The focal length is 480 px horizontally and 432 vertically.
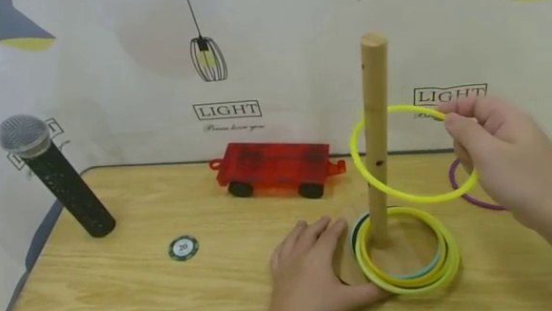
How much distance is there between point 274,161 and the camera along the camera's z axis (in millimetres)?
684

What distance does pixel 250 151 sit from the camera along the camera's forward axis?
694mm

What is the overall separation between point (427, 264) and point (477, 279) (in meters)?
0.06

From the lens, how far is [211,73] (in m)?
0.61

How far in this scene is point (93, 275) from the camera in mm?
633

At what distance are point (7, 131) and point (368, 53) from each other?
1.316 ft

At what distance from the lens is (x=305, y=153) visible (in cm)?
68.2

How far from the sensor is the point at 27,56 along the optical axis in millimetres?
597

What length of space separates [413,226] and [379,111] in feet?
0.88

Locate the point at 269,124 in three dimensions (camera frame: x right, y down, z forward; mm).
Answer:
(-8, -48, 665)

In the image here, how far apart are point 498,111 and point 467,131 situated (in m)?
0.03

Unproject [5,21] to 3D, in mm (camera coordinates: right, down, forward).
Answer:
(-313, -173, 557)

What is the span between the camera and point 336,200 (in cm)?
64.5

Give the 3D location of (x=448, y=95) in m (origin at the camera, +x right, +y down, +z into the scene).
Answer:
(0.221, -0.086, 0.601)

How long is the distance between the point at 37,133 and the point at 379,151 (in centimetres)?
36.6

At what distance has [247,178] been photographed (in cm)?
67.0

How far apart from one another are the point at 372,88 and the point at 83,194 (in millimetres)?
424

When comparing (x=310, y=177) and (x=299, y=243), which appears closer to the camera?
(x=299, y=243)

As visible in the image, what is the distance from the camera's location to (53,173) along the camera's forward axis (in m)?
0.57
